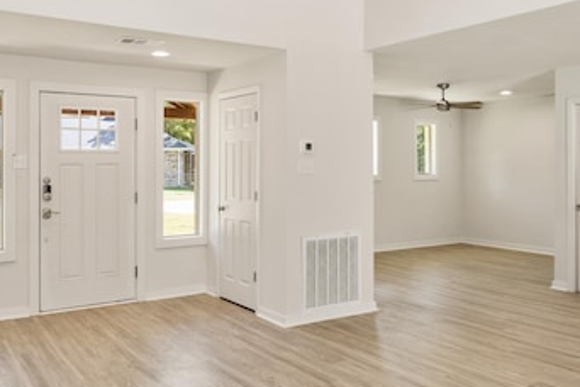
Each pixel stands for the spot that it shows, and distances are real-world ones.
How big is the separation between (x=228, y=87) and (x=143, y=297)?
234 centimetres

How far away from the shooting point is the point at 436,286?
6.88m

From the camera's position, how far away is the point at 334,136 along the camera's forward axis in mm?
5369

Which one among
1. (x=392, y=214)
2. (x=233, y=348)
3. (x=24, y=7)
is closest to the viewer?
(x=24, y=7)

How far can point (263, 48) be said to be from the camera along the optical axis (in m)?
4.94

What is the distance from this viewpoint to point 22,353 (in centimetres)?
432

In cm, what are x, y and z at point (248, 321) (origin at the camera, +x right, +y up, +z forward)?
(-38, -115, 525)

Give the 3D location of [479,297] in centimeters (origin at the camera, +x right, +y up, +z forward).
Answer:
(201, -111, 629)

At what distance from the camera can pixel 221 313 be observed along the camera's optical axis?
5.54m

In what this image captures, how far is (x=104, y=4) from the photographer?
402 centimetres

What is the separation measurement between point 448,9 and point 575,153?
290 centimetres

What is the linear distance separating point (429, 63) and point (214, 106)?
2342 mm

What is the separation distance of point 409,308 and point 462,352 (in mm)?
1389

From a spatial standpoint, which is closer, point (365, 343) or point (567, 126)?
point (365, 343)

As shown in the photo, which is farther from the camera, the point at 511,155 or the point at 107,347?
the point at 511,155

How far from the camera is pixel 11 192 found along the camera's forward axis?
208 inches

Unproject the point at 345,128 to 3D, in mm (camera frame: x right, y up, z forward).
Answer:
(511, 615, 5432)

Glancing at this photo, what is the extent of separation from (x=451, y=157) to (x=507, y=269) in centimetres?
291

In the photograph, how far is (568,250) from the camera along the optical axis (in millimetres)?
6605

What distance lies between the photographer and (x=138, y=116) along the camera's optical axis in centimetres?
590

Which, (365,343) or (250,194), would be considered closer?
(365,343)

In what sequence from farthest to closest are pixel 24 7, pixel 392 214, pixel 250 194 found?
pixel 392 214
pixel 250 194
pixel 24 7

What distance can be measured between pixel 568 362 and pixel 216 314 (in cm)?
296
